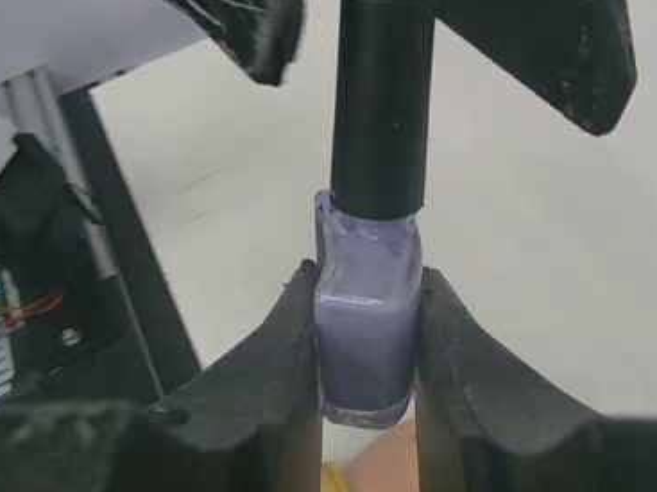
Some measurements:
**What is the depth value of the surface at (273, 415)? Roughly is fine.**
~8 cm

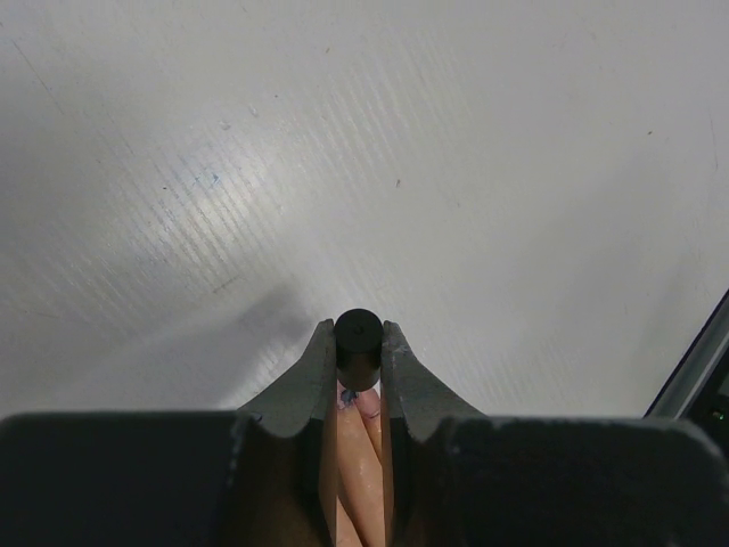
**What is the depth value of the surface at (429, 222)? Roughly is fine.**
~21 cm

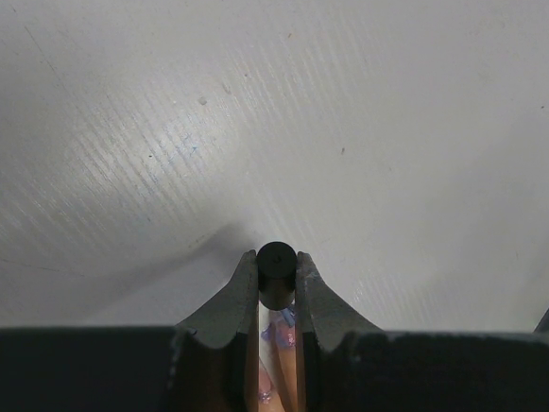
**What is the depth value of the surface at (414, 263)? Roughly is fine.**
~23 cm

